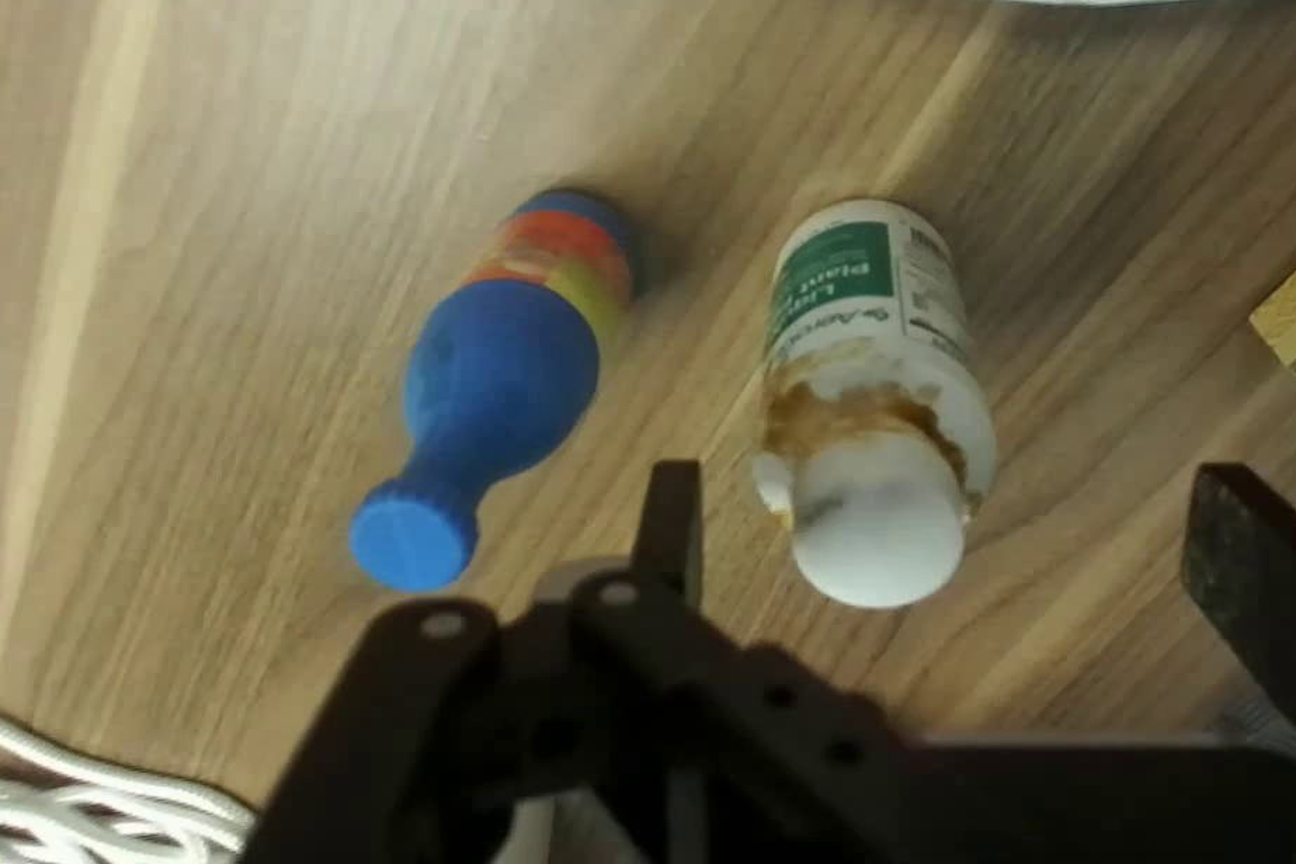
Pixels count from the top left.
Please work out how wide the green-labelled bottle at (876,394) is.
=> 1.6 inches
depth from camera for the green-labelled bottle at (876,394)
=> 6.5 inches
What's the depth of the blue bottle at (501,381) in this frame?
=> 6.7 inches
